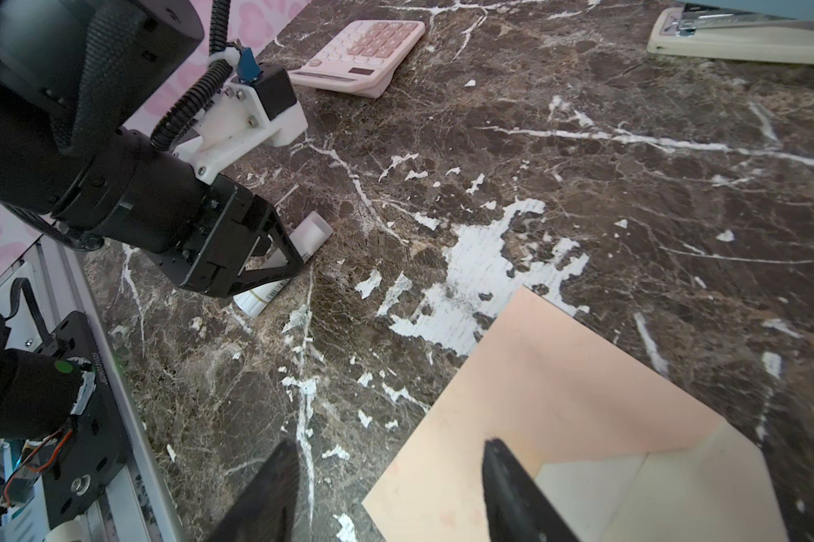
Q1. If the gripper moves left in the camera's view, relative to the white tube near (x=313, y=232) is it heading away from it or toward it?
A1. Toward it.

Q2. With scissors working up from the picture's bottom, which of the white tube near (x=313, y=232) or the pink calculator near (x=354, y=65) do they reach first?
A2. The white tube.

